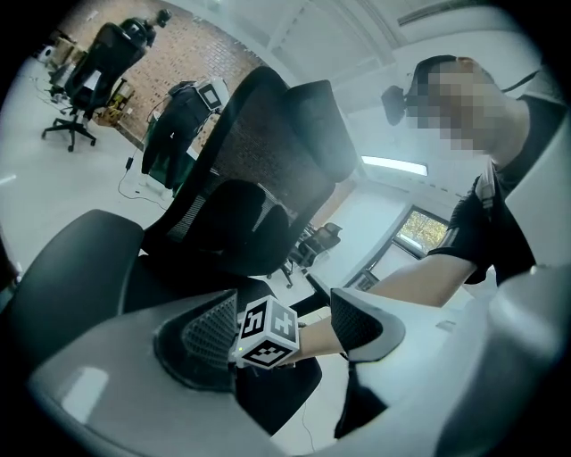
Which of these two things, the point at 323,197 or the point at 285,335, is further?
the point at 323,197

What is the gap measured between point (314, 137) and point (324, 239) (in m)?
1.781

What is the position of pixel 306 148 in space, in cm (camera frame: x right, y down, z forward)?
(6.6, -25.0, 39.3)

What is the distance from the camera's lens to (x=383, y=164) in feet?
6.015

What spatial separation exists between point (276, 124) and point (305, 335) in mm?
468

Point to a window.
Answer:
[419,234]

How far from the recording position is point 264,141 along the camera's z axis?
308 mm

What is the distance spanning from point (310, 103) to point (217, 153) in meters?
0.278

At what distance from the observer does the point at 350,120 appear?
191.2 cm

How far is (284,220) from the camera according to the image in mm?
464

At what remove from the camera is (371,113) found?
149.7cm

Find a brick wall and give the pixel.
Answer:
[214, 59]

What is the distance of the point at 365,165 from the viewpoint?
8.552 feet

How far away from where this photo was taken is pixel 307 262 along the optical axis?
71.18 inches

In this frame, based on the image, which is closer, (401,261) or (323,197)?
(323,197)

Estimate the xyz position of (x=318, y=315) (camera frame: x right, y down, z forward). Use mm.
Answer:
(502, 1346, 1794)

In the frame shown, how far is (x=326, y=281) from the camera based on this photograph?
2468 millimetres

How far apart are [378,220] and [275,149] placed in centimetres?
271.8

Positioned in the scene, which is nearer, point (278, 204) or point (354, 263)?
point (278, 204)
